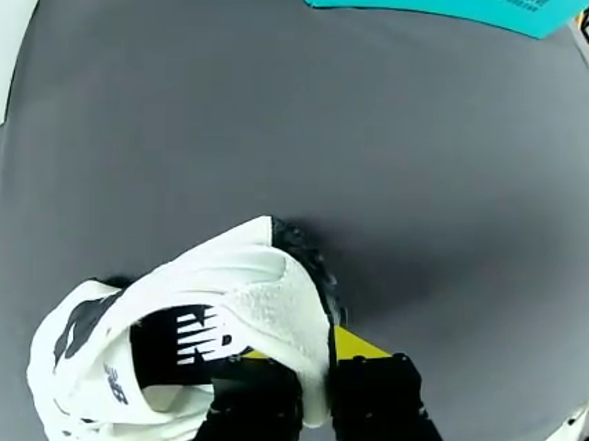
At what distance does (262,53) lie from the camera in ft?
0.76

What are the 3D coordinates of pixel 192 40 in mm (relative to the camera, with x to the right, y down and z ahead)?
(-102, -173, 229)

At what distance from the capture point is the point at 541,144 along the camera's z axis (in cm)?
25.4

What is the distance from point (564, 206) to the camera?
0.25 meters

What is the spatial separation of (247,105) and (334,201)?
0.11 m

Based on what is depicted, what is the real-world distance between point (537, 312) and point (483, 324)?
0.10 metres

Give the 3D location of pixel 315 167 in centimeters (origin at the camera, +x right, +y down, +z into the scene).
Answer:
(1.6, -4.3, 23.1)

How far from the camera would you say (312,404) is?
87 millimetres

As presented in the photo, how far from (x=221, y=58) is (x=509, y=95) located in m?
0.33

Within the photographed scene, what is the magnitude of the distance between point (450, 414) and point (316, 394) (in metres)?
0.26

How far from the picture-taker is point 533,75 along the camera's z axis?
0.26 metres

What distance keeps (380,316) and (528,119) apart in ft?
0.99

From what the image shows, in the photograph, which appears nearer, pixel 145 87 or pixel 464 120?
pixel 145 87

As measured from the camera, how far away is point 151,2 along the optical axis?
0.23 meters

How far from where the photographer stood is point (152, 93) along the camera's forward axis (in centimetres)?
22.4

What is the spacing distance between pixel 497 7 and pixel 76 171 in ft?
1.65

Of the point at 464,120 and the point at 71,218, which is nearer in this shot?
the point at 71,218

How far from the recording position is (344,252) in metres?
0.23

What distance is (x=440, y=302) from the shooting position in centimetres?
23.3

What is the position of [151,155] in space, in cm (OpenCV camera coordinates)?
(-12.3, -5.5, 22.1)
